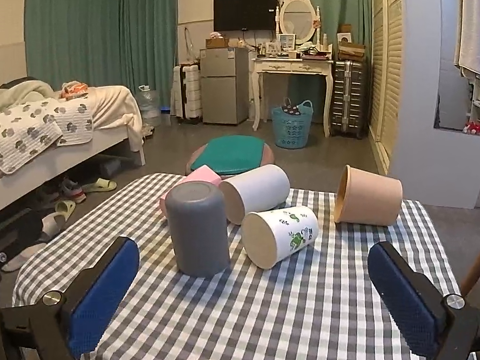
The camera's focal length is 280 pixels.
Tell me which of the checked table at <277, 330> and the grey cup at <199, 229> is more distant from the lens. Looks like the grey cup.
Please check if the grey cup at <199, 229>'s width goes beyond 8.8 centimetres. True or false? False.
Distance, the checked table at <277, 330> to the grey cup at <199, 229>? I get 13.3 centimetres.
